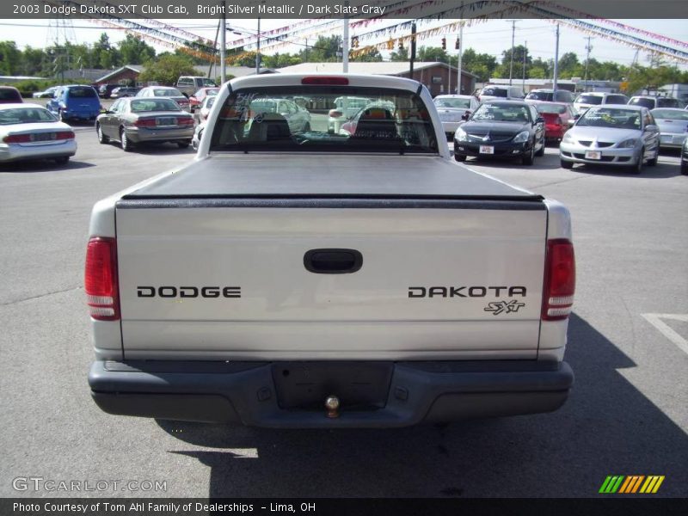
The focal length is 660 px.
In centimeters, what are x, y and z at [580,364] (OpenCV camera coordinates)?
(175, 79, 490)

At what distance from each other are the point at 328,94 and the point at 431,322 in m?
2.68

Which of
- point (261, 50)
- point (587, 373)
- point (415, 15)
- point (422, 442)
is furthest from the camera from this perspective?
point (261, 50)

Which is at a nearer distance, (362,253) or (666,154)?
(362,253)

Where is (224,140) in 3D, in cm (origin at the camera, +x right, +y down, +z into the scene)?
(-92, -90, 507)

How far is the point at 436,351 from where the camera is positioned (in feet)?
9.76

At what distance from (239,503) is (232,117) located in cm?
300

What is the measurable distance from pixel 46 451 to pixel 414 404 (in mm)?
2121

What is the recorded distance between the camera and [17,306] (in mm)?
6039

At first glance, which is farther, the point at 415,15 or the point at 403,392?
the point at 415,15

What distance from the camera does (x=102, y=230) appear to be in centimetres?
281

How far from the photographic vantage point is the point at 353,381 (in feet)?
9.77

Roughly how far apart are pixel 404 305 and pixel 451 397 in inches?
17.7

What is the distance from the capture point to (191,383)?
112 inches

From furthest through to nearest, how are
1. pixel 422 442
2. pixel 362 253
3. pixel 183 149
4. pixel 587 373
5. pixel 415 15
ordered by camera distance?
pixel 415 15 > pixel 183 149 > pixel 587 373 > pixel 422 442 > pixel 362 253

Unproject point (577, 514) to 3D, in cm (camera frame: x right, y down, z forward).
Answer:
(111, 122, 313)

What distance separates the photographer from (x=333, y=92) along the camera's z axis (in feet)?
16.5

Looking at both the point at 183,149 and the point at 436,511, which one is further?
the point at 183,149

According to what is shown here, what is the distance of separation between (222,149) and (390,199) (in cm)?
250

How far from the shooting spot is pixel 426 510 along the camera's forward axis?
10.4 ft

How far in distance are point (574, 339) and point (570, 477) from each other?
2.15 meters

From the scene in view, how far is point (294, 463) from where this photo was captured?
3553 mm

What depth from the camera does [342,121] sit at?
5.49 meters
